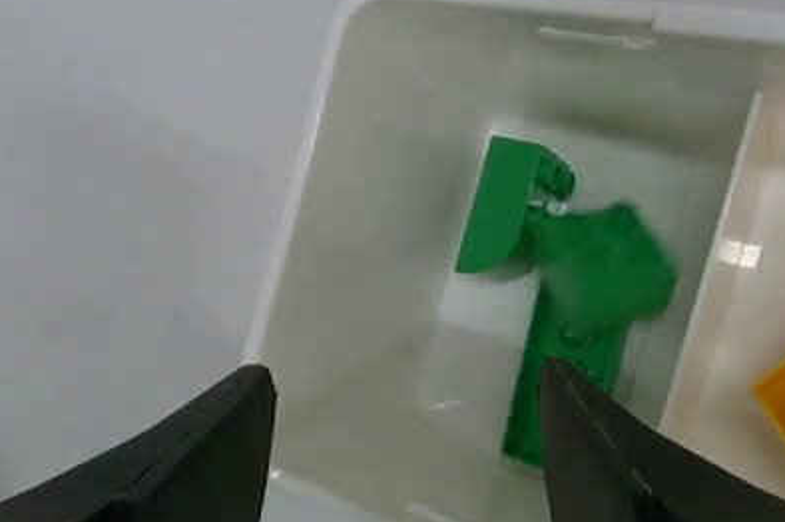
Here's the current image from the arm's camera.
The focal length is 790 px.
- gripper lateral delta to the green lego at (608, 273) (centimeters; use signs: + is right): 6.2
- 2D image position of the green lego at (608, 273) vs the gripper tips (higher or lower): higher
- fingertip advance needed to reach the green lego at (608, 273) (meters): 0.081
